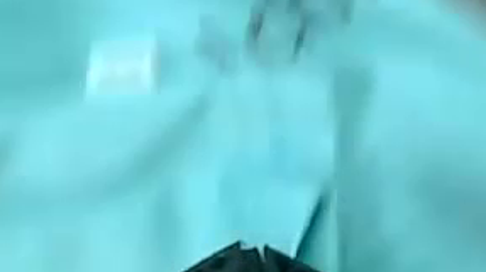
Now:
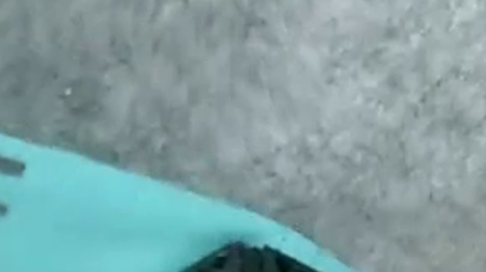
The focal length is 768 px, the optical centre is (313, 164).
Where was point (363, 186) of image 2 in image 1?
out of view
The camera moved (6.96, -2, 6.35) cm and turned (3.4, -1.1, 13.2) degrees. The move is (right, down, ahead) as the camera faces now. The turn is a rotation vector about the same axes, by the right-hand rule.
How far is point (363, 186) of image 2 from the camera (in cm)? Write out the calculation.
Match in image 1: out of view, so can't triangulate
Estimated depth ≈ 13.0 cm
